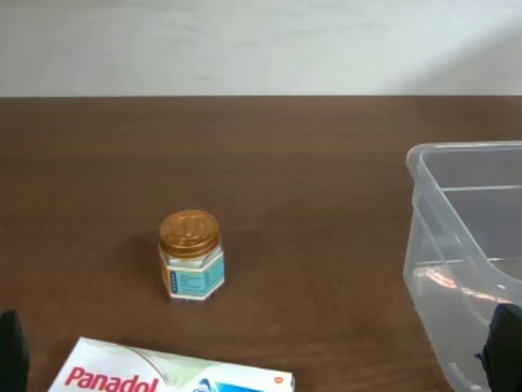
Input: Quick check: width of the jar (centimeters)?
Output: 4 cm
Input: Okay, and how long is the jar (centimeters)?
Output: 6 cm
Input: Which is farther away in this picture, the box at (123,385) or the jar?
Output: the jar
